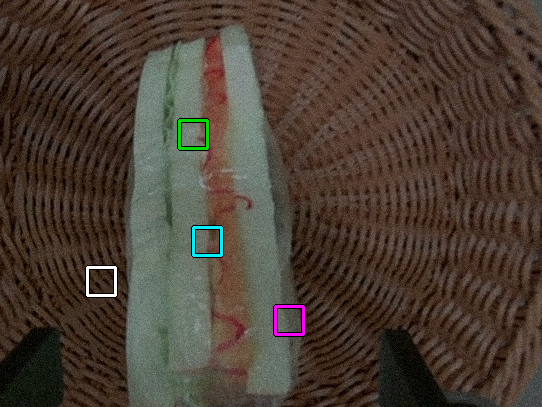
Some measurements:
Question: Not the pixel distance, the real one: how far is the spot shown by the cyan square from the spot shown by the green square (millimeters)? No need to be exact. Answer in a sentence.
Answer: I get 39 millimeters.

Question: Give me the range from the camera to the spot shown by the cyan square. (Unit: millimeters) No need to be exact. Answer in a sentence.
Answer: I'd estimate 171 millimeters.

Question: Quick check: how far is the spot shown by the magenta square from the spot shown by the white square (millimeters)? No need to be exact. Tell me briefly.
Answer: Estimated: 131 millimeters.

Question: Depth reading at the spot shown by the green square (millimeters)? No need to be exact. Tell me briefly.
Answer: Approximately 185 millimeters.

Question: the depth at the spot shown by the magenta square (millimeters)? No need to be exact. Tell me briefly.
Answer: Around 176 millimeters.

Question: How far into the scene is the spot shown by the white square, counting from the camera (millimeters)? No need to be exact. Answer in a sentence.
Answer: It's 272 millimeters away.

